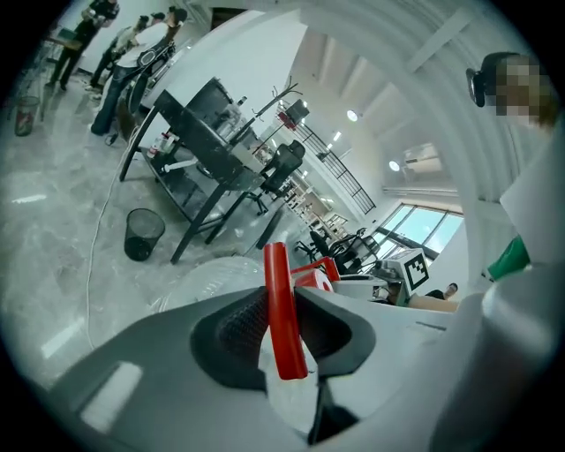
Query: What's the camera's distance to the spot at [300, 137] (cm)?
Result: 584.4
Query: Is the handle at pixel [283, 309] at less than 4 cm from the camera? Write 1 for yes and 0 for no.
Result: 0
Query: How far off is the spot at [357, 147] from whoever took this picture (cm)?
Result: 553.4
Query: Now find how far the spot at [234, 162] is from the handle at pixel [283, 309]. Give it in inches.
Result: 25.8
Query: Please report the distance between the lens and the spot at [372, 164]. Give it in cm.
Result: 575.7
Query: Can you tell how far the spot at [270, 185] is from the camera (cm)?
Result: 190.6
